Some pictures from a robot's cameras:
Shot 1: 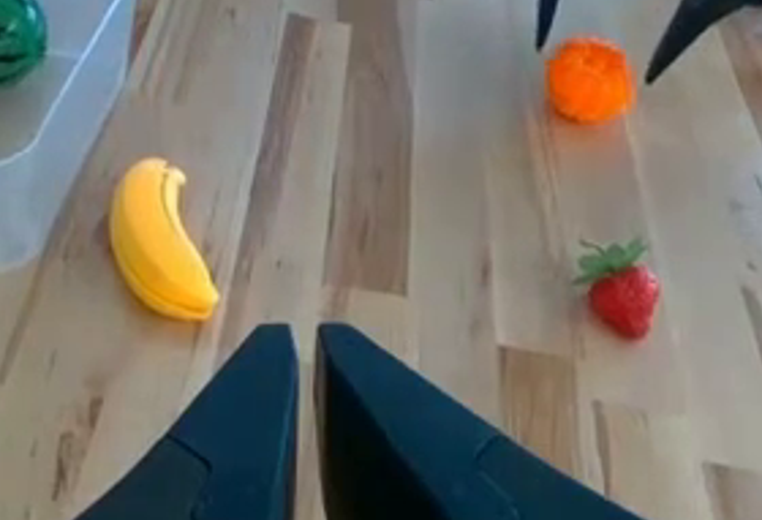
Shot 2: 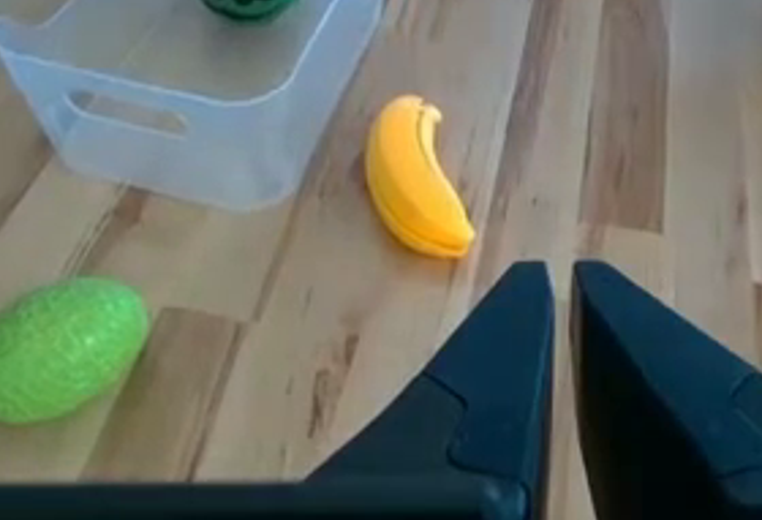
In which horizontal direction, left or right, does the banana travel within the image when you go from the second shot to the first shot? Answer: Left.
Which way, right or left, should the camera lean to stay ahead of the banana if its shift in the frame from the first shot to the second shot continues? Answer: Right.
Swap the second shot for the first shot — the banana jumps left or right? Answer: Left.
